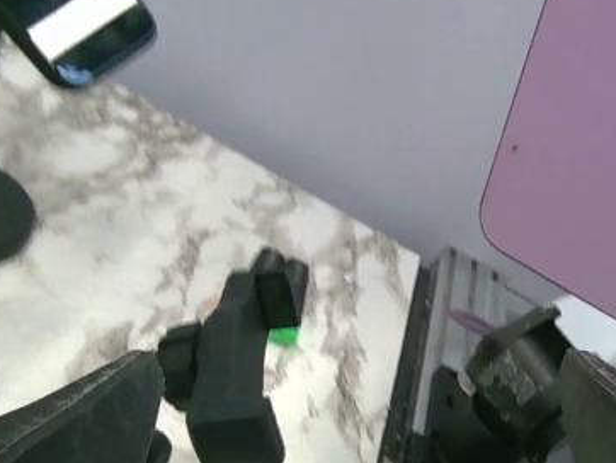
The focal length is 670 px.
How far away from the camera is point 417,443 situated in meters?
0.517

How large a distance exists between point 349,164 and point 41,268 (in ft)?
1.184

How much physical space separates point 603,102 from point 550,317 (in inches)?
12.43

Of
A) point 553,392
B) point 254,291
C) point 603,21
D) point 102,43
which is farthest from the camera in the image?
point 553,392

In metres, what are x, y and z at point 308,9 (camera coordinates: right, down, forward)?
(0.003, -0.220, 0.685)

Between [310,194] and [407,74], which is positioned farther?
[310,194]

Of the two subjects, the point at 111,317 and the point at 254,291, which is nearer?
the point at 254,291

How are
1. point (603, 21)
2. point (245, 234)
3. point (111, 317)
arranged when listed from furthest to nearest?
point (245, 234)
point (111, 317)
point (603, 21)

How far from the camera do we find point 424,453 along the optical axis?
1.669 ft

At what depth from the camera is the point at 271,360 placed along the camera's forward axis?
1.726 ft

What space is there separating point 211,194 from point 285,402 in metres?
0.244

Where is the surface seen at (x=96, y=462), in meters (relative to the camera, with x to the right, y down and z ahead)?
(-0.037, 0.040, 0.119)

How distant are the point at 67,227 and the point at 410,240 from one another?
0.390 metres

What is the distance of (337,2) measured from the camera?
674 mm

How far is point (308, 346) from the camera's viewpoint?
1.822ft

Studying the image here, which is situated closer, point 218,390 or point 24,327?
point 218,390

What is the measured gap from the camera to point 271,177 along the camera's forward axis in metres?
0.737

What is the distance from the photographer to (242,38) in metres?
0.714

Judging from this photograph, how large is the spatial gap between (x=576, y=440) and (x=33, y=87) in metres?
0.646

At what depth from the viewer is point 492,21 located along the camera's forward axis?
0.645m

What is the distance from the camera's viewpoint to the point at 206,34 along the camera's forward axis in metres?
0.722

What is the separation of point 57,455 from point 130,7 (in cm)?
32.8

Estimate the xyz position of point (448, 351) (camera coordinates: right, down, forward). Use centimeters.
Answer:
(13.6, 11.6, 63.0)
